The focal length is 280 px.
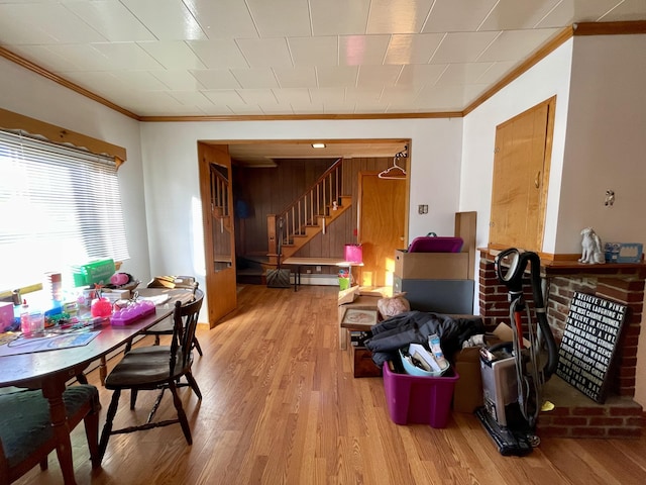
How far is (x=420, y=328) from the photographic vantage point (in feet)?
6.85

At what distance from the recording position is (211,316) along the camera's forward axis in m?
3.41

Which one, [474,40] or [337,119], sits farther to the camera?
[337,119]

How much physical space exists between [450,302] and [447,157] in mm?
1523

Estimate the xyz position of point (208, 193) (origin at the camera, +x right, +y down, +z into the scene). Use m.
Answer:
(-1.36, -0.58, 3.36)

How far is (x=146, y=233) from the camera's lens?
3.27m

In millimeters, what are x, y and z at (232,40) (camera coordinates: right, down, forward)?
(-553, -1233, 1730)

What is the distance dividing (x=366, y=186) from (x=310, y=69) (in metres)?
2.52

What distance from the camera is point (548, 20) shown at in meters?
1.54

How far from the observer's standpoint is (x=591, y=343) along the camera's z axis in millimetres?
1808

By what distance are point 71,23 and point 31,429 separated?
81.4 inches

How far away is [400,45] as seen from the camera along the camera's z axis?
177 cm

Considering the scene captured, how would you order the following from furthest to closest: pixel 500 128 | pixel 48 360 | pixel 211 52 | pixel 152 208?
pixel 152 208 → pixel 500 128 → pixel 211 52 → pixel 48 360

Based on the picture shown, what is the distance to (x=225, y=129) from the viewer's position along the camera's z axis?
3172 millimetres

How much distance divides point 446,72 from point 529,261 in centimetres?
148

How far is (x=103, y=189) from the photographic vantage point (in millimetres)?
2672

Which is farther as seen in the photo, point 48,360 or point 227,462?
point 227,462

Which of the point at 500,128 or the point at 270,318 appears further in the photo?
the point at 270,318

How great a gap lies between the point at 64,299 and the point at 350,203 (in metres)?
4.23

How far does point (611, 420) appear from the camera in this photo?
5.56 feet

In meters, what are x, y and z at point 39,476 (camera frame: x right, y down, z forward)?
(-1.49, 1.23, 1.48)

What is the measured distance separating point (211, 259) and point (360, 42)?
2.70 meters

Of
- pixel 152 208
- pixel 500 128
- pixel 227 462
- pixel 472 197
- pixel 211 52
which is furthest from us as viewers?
pixel 152 208
